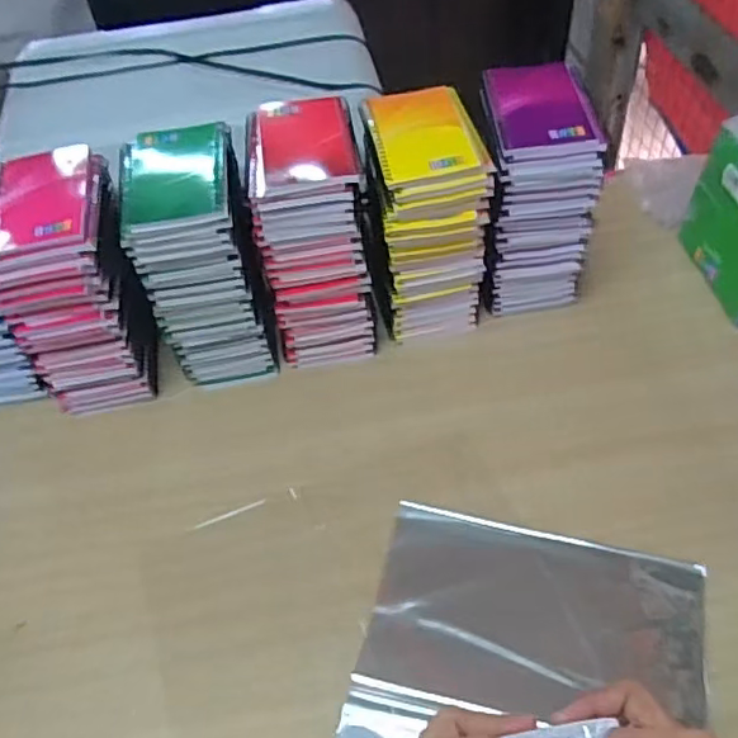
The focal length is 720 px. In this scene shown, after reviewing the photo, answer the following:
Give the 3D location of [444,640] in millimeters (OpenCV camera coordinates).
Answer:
(59, 214, 564)

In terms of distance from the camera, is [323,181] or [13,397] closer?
[323,181]

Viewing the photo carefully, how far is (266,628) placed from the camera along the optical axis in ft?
1.931

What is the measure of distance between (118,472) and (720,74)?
1.570 metres

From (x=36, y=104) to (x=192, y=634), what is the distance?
732 mm

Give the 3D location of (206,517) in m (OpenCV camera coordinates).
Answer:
(-0.152, 0.139, 0.668)

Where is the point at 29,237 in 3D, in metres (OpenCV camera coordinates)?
(-0.285, -0.110, 0.602)

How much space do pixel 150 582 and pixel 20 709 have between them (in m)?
0.132

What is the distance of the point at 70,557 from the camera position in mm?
648

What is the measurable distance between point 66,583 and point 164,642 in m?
0.114

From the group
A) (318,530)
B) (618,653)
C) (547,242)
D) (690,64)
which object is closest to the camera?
(618,653)

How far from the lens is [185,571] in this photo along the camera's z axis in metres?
0.627

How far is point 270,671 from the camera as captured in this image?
56.7 cm

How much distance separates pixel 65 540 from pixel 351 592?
0.273 m

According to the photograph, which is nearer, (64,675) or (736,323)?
(64,675)

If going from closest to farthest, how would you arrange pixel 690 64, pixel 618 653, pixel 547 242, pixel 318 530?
1. pixel 618 653
2. pixel 318 530
3. pixel 547 242
4. pixel 690 64

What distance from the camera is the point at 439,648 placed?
56.3cm

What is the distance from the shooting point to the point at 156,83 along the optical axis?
3.087ft

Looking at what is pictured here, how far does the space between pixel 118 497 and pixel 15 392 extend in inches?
7.29

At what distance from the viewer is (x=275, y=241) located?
0.651m

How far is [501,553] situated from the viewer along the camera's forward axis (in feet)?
1.992

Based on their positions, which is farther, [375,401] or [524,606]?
[375,401]

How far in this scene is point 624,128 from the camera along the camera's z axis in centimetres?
224.4
